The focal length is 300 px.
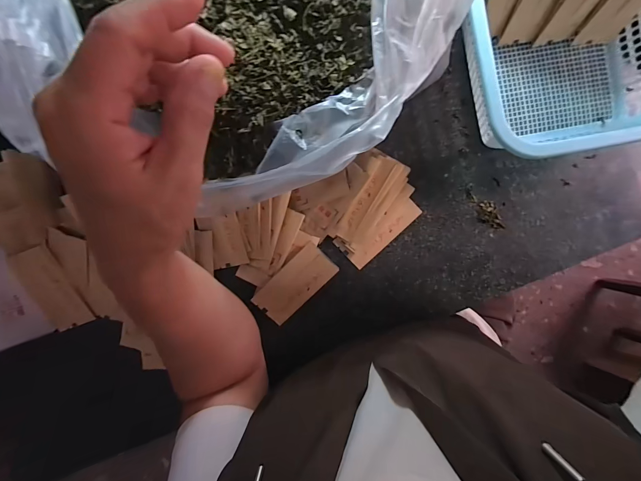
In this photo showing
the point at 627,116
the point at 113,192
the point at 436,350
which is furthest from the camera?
the point at 627,116

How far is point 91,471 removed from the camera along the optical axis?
1.162 metres

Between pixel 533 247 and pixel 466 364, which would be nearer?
pixel 466 364

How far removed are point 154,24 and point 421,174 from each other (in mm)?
335

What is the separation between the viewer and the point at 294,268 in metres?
0.384

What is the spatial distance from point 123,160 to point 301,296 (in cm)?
28.1

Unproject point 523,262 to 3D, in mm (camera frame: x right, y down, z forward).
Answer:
(268, 30, 397)

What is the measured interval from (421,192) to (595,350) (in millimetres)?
1270

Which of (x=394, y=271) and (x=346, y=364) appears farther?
(x=394, y=271)

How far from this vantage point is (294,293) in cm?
38.8

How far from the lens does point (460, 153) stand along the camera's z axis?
39.7 cm

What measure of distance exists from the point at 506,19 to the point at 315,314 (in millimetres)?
432

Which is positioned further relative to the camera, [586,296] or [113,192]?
[586,296]

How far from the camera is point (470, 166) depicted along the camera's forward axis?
0.398 meters

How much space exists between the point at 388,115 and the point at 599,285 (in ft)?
4.646

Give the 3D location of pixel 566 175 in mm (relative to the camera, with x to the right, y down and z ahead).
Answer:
(324, -85, 398)

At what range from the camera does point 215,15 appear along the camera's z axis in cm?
25.5

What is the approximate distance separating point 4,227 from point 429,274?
0.518 metres

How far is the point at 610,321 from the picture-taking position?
1148 mm

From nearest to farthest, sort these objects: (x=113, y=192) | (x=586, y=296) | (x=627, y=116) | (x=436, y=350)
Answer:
(x=113, y=192) < (x=436, y=350) < (x=627, y=116) < (x=586, y=296)

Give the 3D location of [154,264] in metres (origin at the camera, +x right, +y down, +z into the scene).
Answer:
(-0.095, 0.014, 0.173)

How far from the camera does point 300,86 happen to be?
264 mm

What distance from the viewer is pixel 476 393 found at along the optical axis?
219 millimetres
